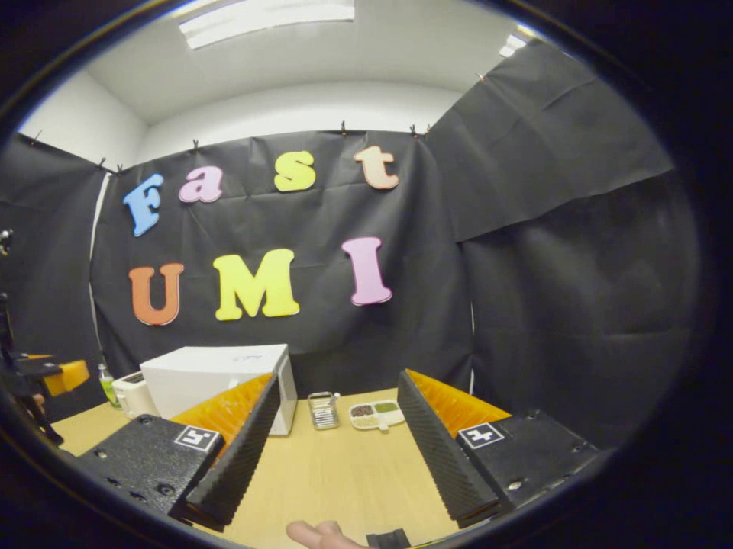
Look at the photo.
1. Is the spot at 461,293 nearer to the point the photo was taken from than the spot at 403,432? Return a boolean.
false
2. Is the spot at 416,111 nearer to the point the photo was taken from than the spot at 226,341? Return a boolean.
false
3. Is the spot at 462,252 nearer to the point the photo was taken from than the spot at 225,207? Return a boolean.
false
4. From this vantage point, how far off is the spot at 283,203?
That's 1.001 metres.
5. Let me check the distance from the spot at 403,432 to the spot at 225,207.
The distance is about 1.184 metres.
